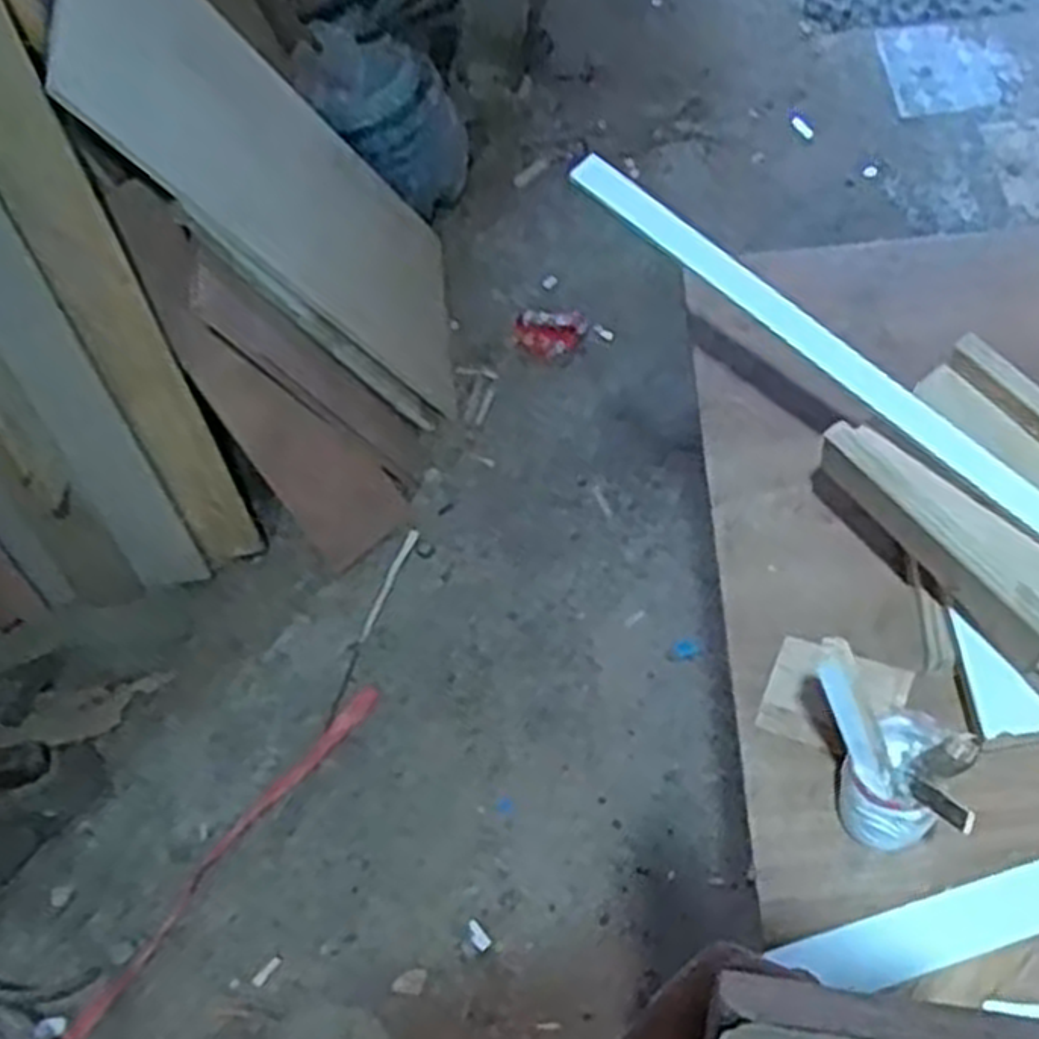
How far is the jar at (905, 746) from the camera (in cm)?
70.8
